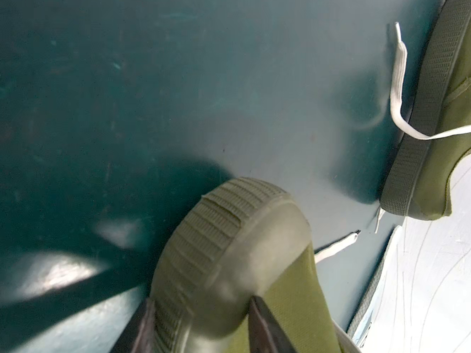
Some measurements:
To be level with the shoe at (x=470, y=105), the gripper must still advance 180 millimetres.
Measured against the claw, the shoe at (x=470, y=105) lies right.
